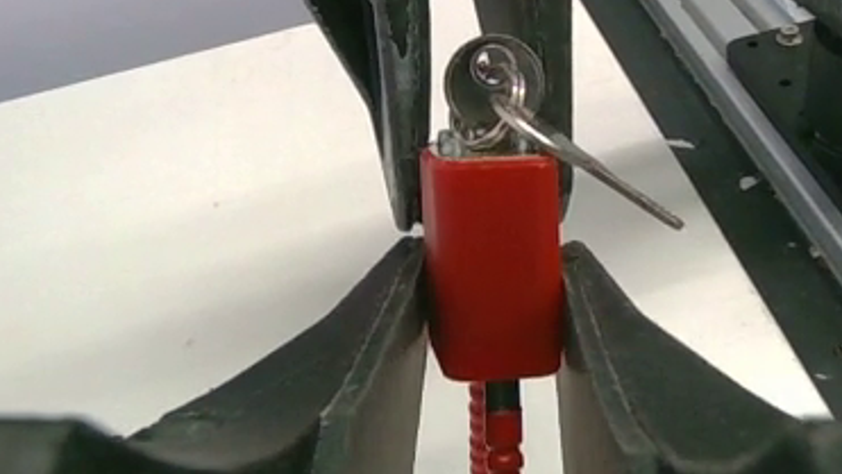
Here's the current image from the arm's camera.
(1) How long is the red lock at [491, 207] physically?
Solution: around 30 mm
